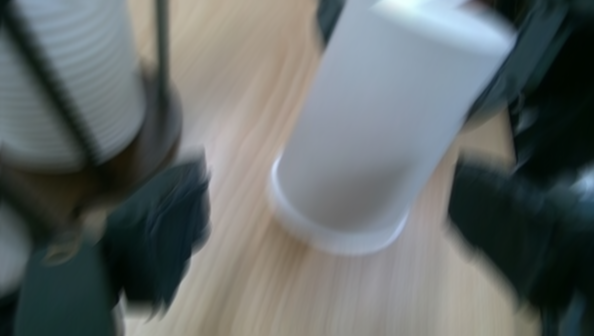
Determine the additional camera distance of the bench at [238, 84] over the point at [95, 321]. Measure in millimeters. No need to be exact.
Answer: 197 mm
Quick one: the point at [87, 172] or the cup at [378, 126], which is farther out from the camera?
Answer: The point at [87, 172]
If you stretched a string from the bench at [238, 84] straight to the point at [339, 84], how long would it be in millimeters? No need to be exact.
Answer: 153 mm
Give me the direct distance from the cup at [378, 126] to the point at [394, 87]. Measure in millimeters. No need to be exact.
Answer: 14 mm
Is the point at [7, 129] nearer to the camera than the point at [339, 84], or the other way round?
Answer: The point at [339, 84]
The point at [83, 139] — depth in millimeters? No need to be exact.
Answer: 129 mm
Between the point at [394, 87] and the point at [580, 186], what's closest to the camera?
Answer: The point at [394, 87]
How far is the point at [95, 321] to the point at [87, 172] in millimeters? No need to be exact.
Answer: 145 mm
